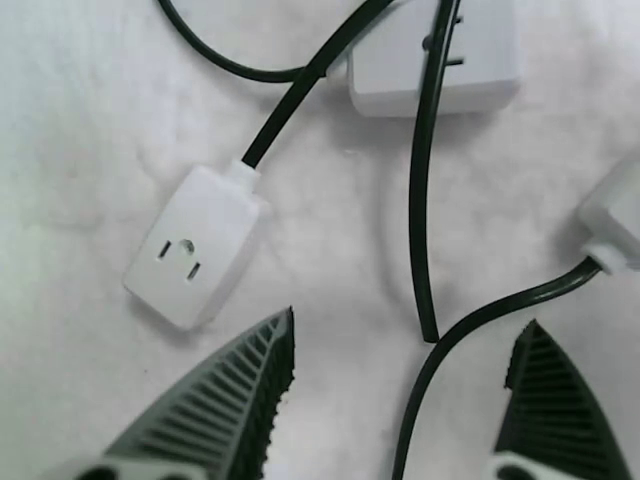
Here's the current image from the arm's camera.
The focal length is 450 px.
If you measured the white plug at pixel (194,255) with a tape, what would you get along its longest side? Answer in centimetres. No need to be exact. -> 5 centimeters.
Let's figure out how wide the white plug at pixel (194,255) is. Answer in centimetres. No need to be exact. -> 3 centimeters.
